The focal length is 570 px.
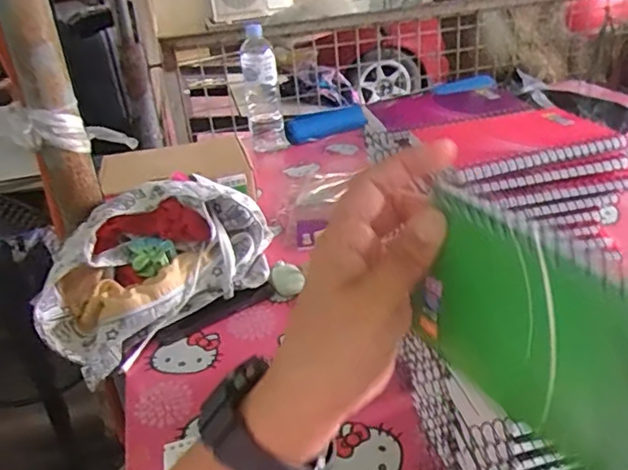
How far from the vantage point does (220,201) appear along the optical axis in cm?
75.0

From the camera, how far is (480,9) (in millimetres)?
1443

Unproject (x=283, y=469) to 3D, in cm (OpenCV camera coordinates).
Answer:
(-1.4, 10.8, 26.1)

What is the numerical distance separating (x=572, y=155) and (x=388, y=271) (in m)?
0.22

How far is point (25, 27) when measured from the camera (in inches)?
25.60

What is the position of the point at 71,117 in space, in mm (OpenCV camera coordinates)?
(-310, -150, 724)

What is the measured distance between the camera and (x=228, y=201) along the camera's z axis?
2.461 feet

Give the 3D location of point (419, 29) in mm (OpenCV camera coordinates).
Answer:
(263, -516, 1417)

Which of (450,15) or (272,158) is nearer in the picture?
(272,158)

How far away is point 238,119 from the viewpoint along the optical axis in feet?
4.84

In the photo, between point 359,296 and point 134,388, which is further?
point 134,388

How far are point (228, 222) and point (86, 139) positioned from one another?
8.43 inches

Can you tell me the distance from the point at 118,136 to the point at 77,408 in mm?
1195

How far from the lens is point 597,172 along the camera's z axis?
401 mm

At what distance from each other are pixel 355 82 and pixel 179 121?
19.44 inches

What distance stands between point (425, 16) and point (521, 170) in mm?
1128

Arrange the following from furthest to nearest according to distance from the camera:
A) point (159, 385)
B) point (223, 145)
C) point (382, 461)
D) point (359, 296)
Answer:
point (223, 145) → point (159, 385) → point (382, 461) → point (359, 296)

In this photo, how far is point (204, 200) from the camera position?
0.74 meters

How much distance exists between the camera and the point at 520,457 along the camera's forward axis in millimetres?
303

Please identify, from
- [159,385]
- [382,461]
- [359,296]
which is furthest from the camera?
[159,385]

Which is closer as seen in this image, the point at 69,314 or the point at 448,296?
the point at 448,296

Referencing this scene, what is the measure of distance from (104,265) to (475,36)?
3.853 feet

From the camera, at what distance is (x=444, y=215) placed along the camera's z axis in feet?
0.82
